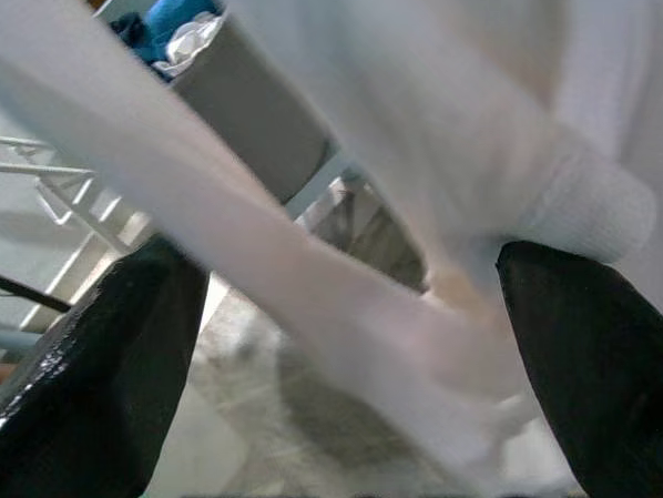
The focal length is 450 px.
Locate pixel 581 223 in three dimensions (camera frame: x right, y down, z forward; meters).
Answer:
(0.042, -0.004, 0.075)

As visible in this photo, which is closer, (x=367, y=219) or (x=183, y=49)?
(x=183, y=49)

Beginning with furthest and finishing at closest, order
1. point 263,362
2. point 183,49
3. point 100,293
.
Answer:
point 263,362, point 183,49, point 100,293

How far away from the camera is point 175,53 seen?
0.57 meters

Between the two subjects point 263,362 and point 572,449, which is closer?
point 572,449

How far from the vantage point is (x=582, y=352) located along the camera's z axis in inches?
2.68

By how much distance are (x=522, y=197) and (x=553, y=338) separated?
25mm

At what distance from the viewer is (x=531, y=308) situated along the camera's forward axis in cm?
7.7

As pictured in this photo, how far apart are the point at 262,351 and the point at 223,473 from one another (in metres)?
0.25

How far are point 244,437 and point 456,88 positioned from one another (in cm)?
95.8

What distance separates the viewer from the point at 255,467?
2.908ft

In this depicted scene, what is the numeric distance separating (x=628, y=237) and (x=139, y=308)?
7.8cm

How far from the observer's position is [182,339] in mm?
81

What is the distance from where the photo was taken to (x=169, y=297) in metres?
0.07

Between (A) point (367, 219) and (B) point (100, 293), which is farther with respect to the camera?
(A) point (367, 219)

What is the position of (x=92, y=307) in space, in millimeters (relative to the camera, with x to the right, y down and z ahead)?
(-34, 8, 65)

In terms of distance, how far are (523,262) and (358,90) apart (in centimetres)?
4.5

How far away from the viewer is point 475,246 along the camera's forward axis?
0.09 metres

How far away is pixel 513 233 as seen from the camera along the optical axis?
8.3 centimetres

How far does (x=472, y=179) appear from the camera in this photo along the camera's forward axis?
0.276 feet

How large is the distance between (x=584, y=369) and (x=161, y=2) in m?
0.68

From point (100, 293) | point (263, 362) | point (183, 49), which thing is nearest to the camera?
point (100, 293)

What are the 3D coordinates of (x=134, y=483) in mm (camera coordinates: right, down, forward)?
(-29, 35, 67)
